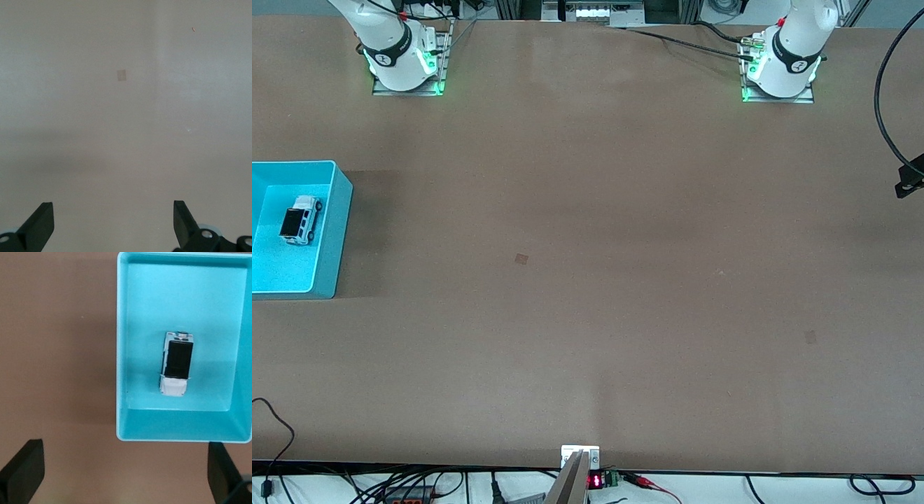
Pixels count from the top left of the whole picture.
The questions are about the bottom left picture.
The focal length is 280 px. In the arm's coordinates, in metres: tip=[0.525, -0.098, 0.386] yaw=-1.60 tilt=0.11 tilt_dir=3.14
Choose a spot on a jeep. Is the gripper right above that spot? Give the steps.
Jeep: at (177, 364)
Going straight down, the gripper lands at: (138, 331)
Error right in the picture ≈ 0.070 m
Error up in the picture ≈ -0.052 m
Picture right, in the arm's axes = (cos(yaw), sin(yaw)) = (cos(-1.60), sin(-1.60)) = (-0.029, -1.000)
Picture up, in the arm's axes = (-sin(yaw), cos(yaw)) = (1.000, -0.029)
Move = error right × picture right + error up × picture up = 0.070 × (-0.029, -1.000) + (-0.052) × (1.000, -0.029) = (-0.054, -0.068) m
New position = tip + move = (0.525, -0.098) + (-0.054, -0.068) = (0.471, -0.166) m
Length of the move = √((-0.054)² + (-0.068)²) = 0.087 m
Lined up (within 0.02 m)? 0.087 ≥ 0.02, so no
